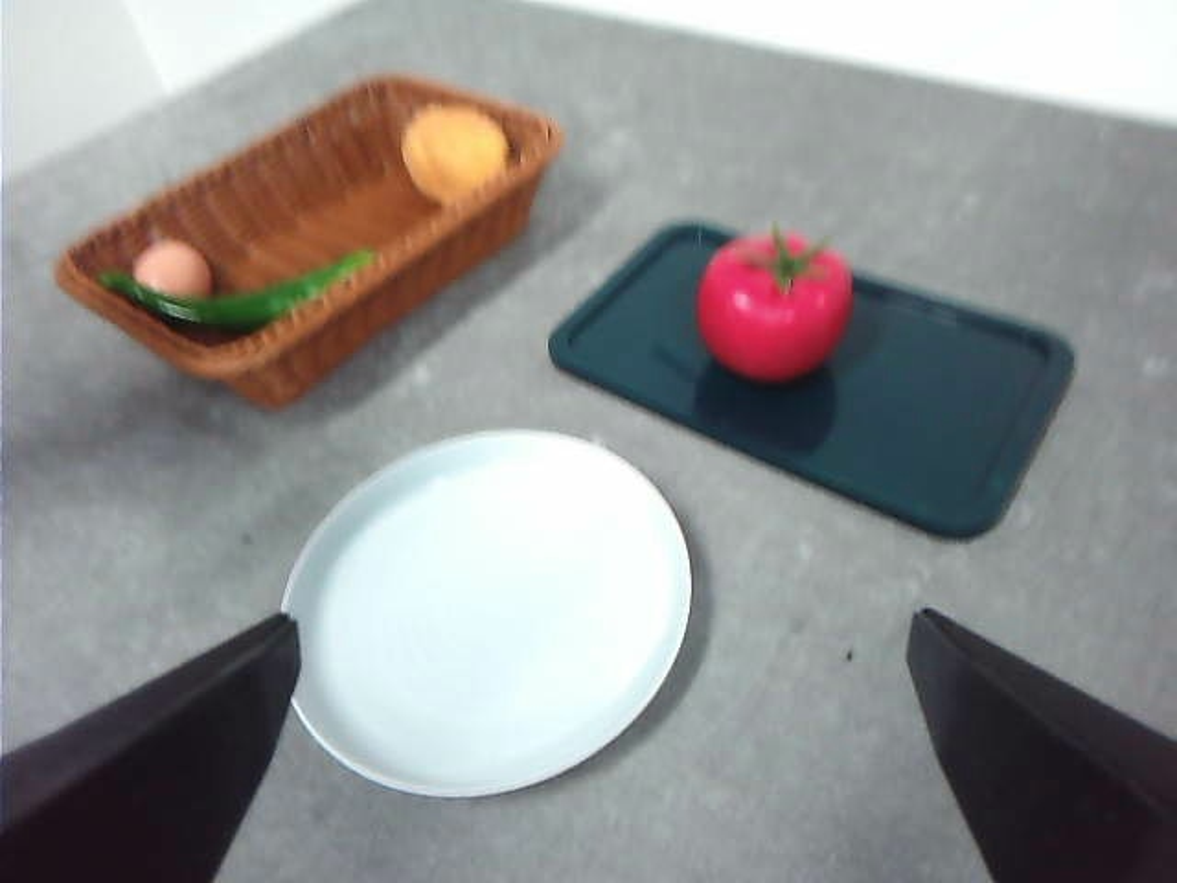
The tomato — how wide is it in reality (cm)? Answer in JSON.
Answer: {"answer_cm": 7.9}
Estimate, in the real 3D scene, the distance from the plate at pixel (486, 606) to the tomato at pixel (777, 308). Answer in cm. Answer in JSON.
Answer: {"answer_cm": 20.6}
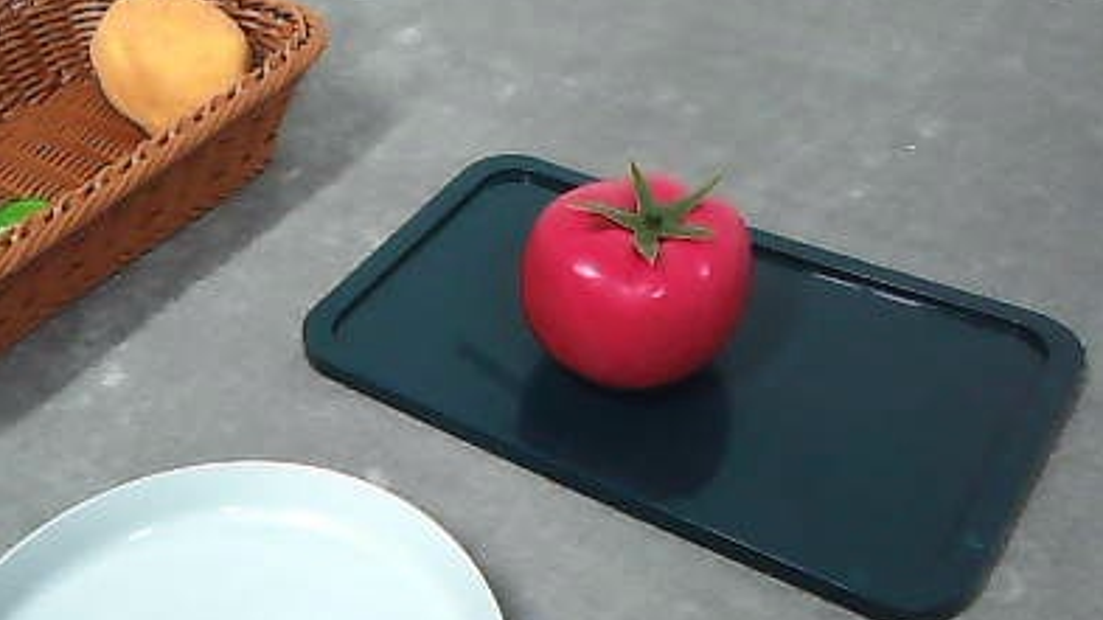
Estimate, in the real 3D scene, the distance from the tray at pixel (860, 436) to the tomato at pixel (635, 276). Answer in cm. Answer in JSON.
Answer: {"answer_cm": 10.2}
